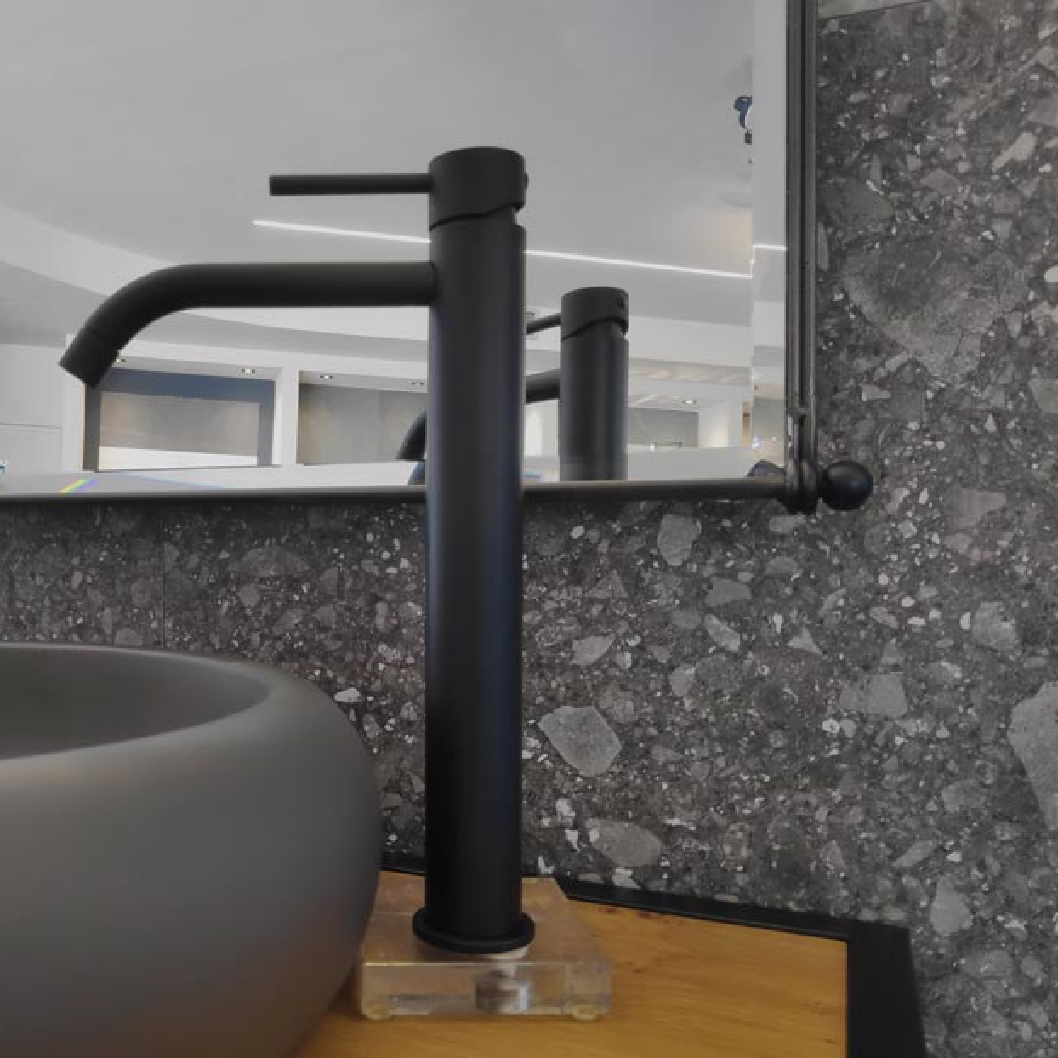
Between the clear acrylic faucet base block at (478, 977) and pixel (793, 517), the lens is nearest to the clear acrylic faucet base block at (478, 977).
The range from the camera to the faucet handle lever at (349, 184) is 20.0 inches.
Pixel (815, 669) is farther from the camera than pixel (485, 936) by 4.2 inches.
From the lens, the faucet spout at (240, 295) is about 19.8 inches away.
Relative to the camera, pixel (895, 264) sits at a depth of 23.5 inches.
